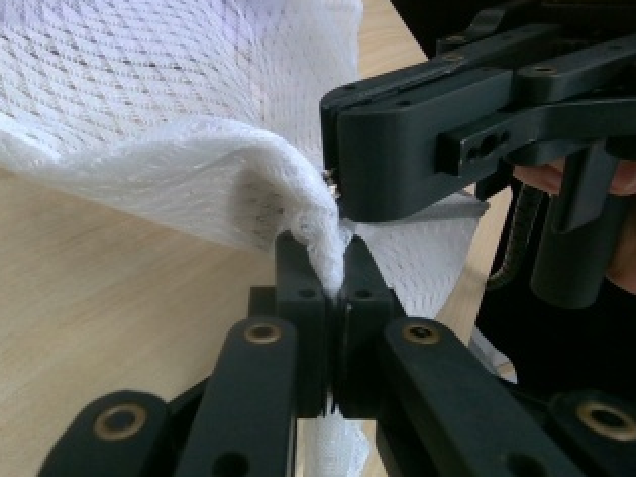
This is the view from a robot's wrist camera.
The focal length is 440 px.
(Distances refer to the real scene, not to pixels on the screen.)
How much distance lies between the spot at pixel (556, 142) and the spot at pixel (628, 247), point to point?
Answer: 9.0 centimetres
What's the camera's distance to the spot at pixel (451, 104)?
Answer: 9.3 centimetres
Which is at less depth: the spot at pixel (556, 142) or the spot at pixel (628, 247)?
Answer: the spot at pixel (556, 142)
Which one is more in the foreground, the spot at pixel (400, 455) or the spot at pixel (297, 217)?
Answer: the spot at pixel (400, 455)
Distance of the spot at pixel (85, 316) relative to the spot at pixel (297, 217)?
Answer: 7.9 centimetres
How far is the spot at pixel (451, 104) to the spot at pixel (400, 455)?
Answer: 6.7 centimetres
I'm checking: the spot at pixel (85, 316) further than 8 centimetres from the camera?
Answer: yes
